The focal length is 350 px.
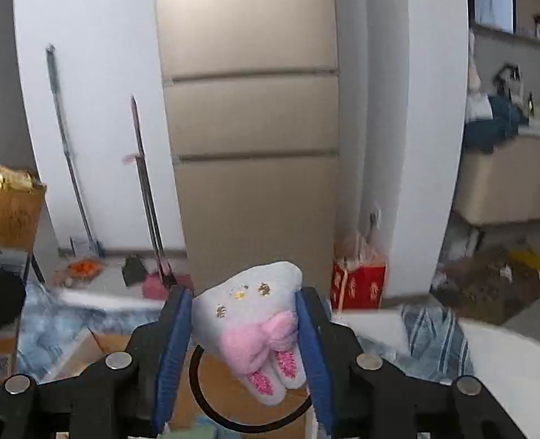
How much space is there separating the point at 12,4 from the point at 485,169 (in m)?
4.02

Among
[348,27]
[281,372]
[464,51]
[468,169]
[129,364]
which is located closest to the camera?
[129,364]

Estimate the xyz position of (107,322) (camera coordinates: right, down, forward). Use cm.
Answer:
(-19.9, 12.9, 38.0)

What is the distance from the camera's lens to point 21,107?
261.5 centimetres

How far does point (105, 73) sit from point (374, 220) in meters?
1.39

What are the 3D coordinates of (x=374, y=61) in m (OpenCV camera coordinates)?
(0.452, -0.653, 1.291)

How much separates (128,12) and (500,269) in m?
2.29

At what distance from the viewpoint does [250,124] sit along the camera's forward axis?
998mm

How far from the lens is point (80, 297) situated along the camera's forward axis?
16.73 inches

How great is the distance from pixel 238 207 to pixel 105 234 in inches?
40.54

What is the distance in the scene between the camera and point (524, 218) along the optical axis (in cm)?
125.1

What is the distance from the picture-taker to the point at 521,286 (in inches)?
57.54

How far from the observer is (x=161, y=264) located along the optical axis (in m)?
1.43

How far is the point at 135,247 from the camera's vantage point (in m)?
1.79

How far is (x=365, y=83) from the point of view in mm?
1437

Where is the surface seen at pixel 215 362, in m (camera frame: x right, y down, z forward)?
(-0.050, 0.138, 0.308)

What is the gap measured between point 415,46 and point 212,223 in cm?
91.3

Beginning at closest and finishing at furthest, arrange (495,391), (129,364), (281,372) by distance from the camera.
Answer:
(129,364)
(281,372)
(495,391)

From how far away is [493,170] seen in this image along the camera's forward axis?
1121 millimetres

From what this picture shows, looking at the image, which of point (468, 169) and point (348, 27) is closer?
point (468, 169)

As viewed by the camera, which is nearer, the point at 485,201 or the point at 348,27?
the point at 485,201

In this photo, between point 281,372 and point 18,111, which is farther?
point 18,111

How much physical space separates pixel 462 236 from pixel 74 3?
7.655 feet
